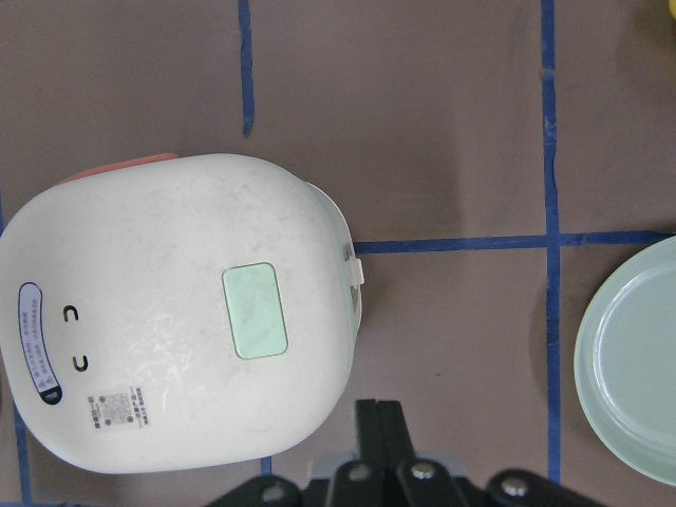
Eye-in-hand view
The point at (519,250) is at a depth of 40 cm.
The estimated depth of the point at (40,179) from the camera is 44 cm.
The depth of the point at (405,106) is 40 cm.
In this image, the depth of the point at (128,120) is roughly 43 cm.
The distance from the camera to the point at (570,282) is 40 cm.
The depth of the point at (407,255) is 41 cm.
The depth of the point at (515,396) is 41 cm.
